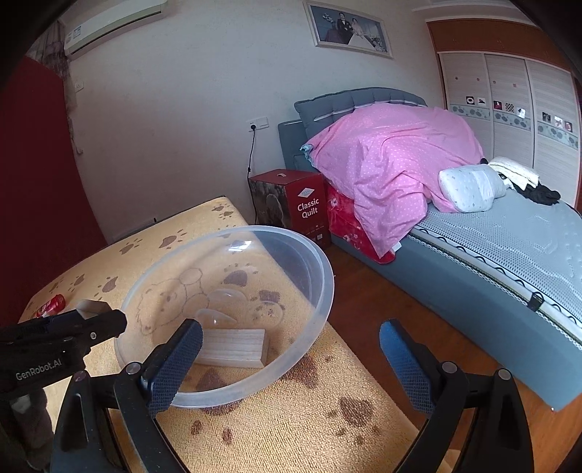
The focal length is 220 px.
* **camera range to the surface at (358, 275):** 125.4 cm
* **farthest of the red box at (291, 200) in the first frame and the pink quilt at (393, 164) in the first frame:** the red box
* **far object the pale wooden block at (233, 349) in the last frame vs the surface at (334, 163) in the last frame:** the surface at (334, 163) in the last frame
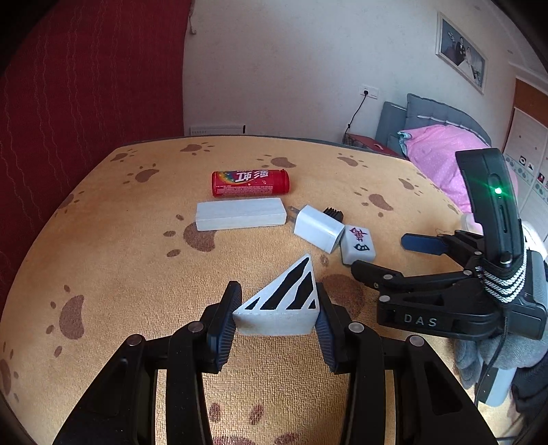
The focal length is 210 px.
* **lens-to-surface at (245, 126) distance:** 139.1 cm
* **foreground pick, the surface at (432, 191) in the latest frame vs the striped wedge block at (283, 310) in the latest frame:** the striped wedge block at (283, 310) in the latest frame
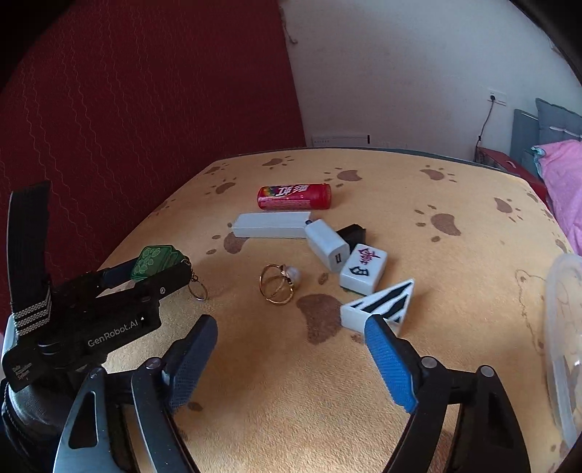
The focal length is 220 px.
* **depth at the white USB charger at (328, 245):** 18.4 cm
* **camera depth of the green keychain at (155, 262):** 17.7 cm
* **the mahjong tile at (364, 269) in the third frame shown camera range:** 17.1 cm
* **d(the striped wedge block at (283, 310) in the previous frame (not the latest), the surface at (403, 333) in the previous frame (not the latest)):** 12.5 cm
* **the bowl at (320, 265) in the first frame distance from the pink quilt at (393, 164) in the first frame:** 88.8 cm
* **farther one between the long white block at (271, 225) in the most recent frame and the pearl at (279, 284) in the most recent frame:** the long white block
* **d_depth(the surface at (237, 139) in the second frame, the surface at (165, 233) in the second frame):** 20.6 cm
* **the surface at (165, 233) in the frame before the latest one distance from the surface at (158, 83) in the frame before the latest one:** 88.9 cm
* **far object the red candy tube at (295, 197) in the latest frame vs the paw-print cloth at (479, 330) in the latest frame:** the red candy tube
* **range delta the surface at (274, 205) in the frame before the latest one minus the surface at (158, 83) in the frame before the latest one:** -42.8 cm
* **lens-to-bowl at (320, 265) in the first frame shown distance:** 20.1 cm
